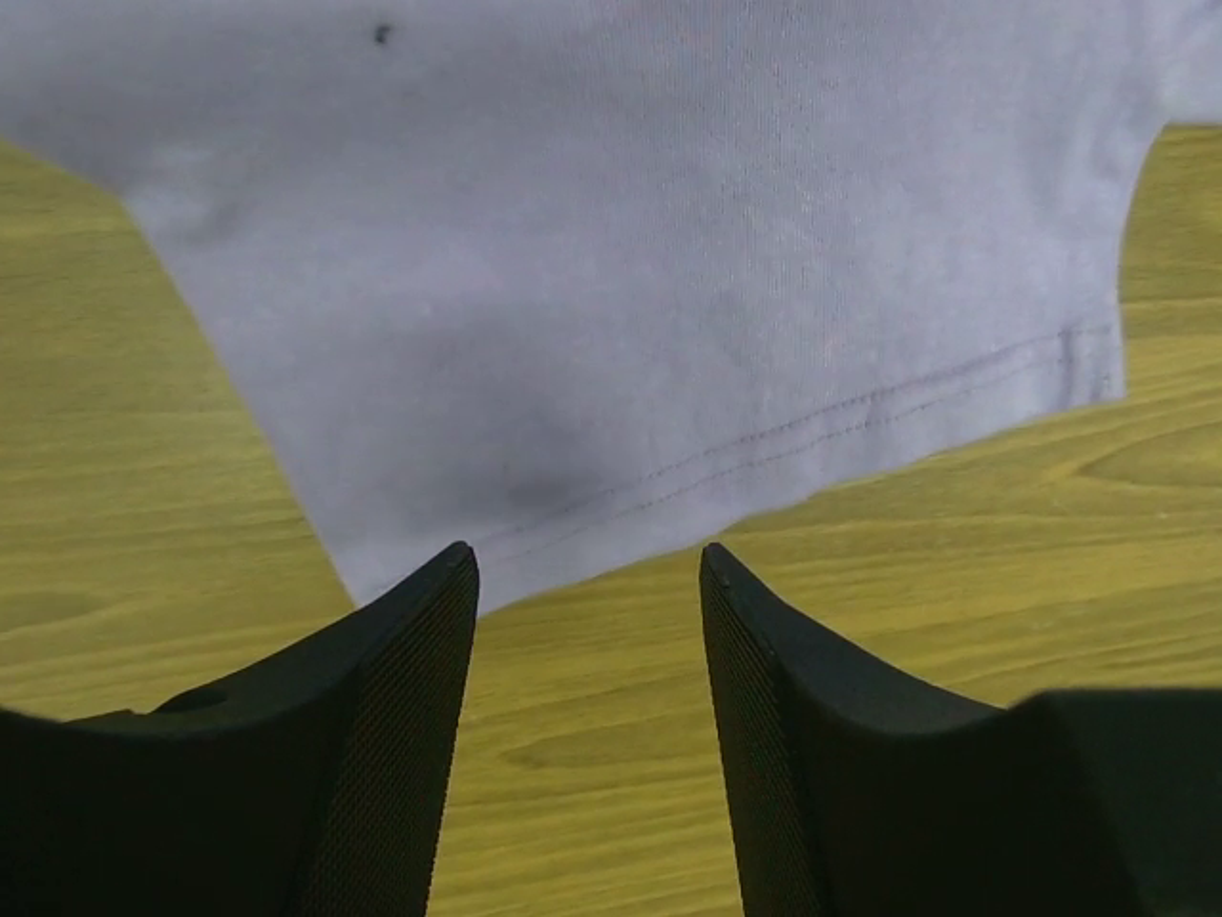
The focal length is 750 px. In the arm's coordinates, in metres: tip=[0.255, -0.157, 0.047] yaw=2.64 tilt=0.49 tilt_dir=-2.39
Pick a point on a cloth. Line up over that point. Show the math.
Cloth: pixel (562, 285)
Going straight down, the gripper lands at: (567, 494)
Offset right in the image ≈ 0.000 m
Offset up in the image ≈ 0.049 m
Image right, in the arm's axes = (cos(yaw), sin(yaw)) = (cos(2.64), sin(2.64)) = (-0.877, 0.481)
Image up, in the arm's axes = (-sin(yaw), cos(yaw)) = (-0.481, -0.877)
Move = offset right × image right + offset up × image up = 0.000 × (-0.877, 0.481) + 0.049 × (-0.481, -0.877) = (-0.024, -0.043) m
Target = tip + move = (0.255, -0.157) + (-0.024, -0.043) = (0.231, -0.200) m
Length of the move = √((-0.024)² + (-0.043)²) = 0.049 m
Already lined up (within 0.02 m)? 0.049 ≥ 0.02, so no
